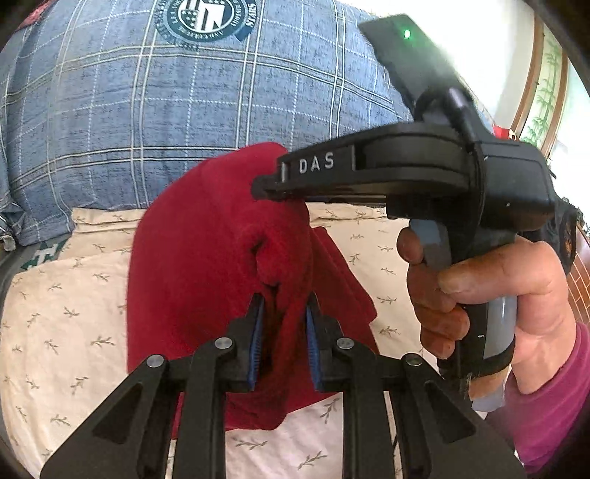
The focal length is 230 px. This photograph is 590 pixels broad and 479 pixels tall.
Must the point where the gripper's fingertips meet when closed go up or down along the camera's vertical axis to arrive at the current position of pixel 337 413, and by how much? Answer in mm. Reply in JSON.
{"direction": "down", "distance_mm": 112}

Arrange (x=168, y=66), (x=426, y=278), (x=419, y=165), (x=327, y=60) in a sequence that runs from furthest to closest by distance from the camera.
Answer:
(x=327, y=60) > (x=168, y=66) > (x=426, y=278) > (x=419, y=165)

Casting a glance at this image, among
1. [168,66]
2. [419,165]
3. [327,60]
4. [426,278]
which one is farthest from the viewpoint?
[327,60]

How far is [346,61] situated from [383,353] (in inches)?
17.43

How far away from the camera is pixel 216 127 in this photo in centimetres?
27.6

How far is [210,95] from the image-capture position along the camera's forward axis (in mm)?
256

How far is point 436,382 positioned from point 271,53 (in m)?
0.393

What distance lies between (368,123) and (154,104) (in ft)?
1.182

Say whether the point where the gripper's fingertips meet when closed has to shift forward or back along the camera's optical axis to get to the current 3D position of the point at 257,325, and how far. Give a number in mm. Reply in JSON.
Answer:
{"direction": "back", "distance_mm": 40}

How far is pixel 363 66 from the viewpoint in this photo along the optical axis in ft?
1.003

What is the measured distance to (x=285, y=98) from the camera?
0.297 metres

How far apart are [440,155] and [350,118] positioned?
0.363m

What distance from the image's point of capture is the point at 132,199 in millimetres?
270

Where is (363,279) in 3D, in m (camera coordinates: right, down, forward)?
(0.101, 0.049, 0.275)

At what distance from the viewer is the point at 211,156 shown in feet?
0.951

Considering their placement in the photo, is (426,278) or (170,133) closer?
(426,278)

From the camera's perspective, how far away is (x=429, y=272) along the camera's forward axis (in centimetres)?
8.9

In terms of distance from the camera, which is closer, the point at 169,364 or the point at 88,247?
the point at 169,364

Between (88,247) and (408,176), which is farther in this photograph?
(88,247)

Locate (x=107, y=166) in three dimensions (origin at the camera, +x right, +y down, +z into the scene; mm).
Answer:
(-238, -101, 226)

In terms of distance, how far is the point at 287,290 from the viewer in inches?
4.22

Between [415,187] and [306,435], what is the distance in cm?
18.7

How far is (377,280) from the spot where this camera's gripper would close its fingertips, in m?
0.194

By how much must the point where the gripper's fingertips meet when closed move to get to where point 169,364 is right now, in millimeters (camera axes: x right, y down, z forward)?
(-43, 11, -63)

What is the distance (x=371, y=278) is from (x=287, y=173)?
23.1cm

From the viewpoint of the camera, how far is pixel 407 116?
374 millimetres

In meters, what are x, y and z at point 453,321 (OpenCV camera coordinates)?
(0.076, 0.036, 0.077)
